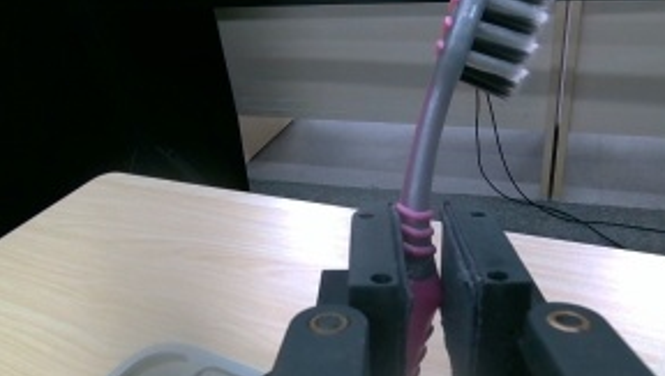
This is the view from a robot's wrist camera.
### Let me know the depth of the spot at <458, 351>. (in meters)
0.084 meters

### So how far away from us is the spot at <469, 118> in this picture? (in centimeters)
154.7 centimeters

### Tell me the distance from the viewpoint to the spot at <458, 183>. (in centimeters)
173.3 centimeters

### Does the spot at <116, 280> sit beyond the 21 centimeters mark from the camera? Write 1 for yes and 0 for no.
1

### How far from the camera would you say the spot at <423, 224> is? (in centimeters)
10.2 centimeters

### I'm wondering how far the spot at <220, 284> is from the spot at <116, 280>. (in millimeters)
109 millimeters

